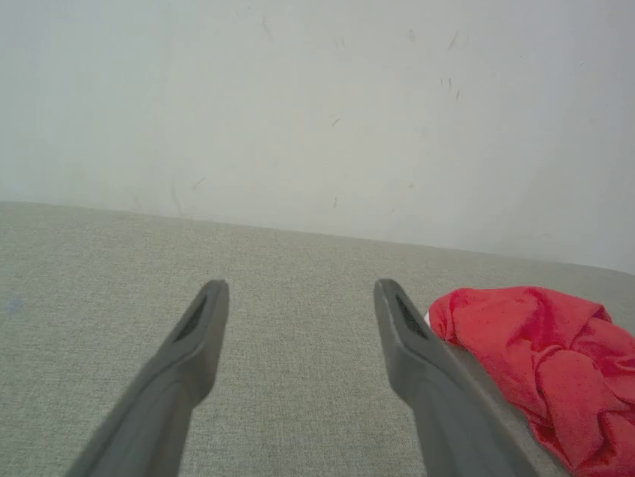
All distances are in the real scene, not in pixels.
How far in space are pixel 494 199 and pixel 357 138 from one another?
0.928 ft

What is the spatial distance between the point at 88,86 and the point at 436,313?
1.791ft

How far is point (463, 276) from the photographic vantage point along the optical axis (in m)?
0.431

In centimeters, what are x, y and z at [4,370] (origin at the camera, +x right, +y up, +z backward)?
(-19.2, -8.0, -21.1)

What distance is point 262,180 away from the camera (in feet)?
1.996

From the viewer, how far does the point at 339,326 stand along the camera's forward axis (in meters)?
0.300

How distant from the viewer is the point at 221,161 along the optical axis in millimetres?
587

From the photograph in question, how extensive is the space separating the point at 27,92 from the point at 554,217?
898mm

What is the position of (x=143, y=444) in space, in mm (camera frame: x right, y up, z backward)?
(-30, -35, -59)

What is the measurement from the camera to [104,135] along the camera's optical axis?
1.799 ft

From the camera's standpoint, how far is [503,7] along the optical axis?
530mm

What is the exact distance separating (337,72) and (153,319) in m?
0.435

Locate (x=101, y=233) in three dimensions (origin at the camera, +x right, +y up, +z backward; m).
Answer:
(-0.226, 0.005, -0.381)

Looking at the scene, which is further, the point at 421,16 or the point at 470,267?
the point at 421,16

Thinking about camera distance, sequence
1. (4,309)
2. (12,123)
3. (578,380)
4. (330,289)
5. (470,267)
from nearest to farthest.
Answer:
(578,380)
(4,309)
(330,289)
(470,267)
(12,123)

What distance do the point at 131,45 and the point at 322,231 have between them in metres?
0.394

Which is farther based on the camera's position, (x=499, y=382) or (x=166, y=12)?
(x=166, y=12)

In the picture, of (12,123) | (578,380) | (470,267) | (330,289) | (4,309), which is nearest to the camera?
(578,380)

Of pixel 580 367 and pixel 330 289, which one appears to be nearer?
pixel 580 367

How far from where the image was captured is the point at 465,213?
67.7cm

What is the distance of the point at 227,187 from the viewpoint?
0.608 meters

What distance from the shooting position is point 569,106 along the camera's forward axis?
1.988ft

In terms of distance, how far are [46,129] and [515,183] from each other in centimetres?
76.6
